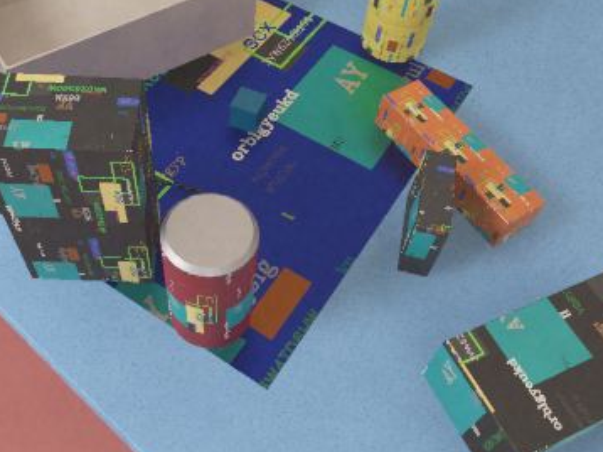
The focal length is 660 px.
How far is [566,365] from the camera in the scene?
47.5 centimetres

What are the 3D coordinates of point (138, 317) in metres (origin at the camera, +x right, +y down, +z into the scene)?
(-0.131, 0.074, 0.521)

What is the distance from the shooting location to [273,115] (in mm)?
659

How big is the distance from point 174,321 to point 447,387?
208mm

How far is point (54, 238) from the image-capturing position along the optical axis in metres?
0.479

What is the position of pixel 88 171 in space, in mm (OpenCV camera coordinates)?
(-138, -35, 415)

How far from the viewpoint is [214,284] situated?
425mm

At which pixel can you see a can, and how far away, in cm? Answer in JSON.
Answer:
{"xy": [209, 269], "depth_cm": 41.5}

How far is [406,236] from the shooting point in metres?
0.561

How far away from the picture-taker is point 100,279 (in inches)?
20.93

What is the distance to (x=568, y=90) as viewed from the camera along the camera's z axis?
2.369 ft

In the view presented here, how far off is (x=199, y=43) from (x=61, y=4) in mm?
176

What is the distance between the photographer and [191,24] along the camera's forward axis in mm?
653

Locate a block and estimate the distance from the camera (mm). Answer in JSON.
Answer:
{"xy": [248, 110], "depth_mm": 622}
